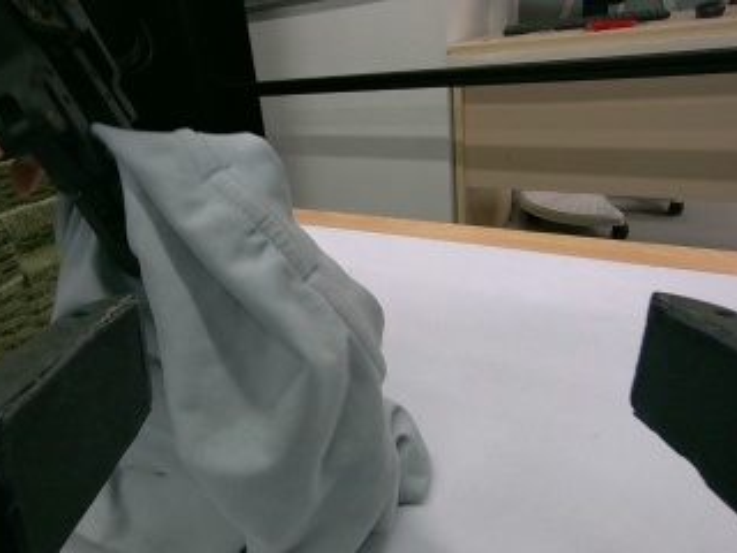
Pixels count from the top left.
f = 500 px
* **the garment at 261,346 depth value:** 6.7 in
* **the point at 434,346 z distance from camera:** 14.2 in
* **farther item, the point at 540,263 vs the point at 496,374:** the point at 540,263
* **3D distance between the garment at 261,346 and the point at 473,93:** 58.1 in
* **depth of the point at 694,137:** 49.4 in
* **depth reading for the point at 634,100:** 50.6 in
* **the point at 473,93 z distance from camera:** 58.6 in
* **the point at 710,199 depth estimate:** 50.9 in
